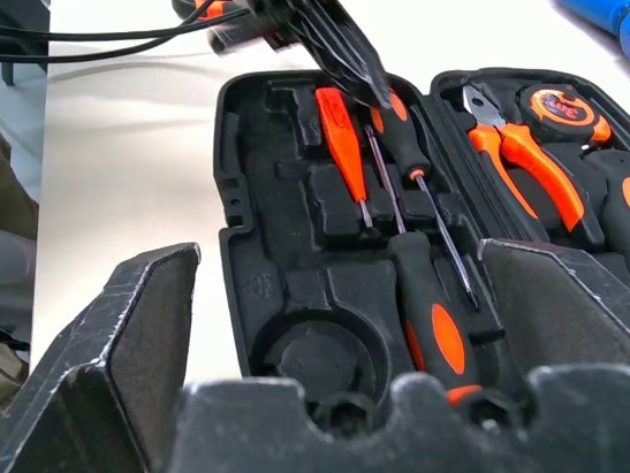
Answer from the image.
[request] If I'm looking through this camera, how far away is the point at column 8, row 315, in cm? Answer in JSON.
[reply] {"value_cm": 36.7}
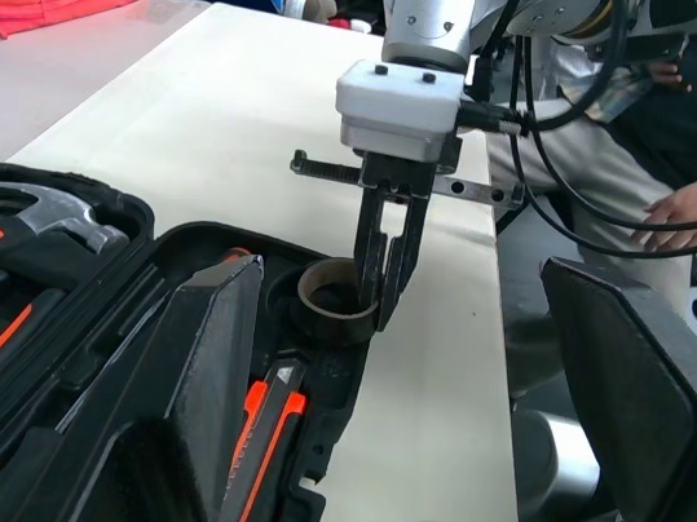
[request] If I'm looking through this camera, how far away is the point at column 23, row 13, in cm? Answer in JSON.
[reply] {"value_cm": 56.1}
